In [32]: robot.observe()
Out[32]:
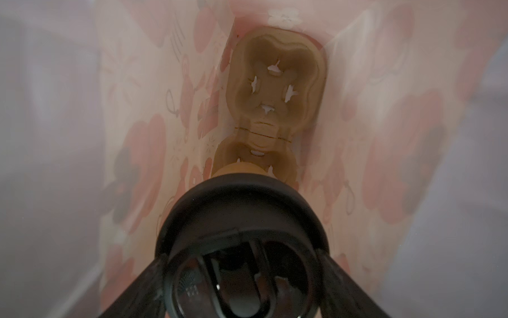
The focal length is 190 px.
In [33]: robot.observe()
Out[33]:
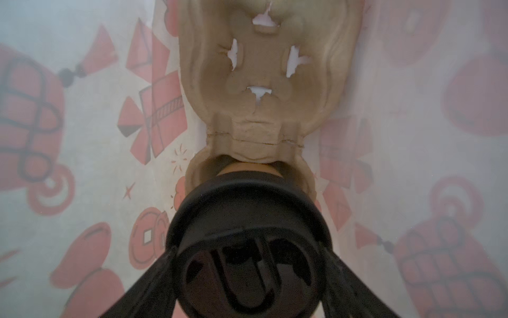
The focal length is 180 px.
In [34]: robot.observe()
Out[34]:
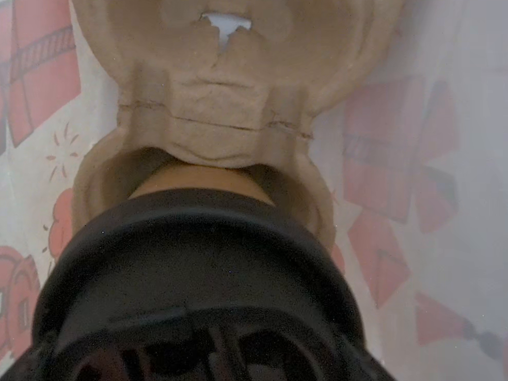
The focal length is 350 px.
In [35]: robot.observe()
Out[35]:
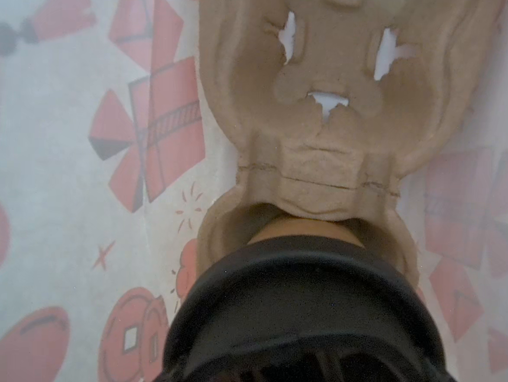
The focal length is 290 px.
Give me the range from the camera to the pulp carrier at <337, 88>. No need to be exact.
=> roughly 130 mm
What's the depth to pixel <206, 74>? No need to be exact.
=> roughly 126 mm
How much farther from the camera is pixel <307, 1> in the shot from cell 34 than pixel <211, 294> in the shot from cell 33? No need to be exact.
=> 49 mm
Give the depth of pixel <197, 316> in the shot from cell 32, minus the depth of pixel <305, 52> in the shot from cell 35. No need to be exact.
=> -50 mm
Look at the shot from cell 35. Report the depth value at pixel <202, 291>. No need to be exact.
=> roughly 90 mm
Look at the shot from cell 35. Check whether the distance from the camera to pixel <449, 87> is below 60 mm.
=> nope
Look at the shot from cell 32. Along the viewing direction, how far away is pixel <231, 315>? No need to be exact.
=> roughly 83 mm
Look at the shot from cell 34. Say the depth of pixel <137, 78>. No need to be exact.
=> roughly 114 mm
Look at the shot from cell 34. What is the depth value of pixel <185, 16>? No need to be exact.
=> roughly 126 mm
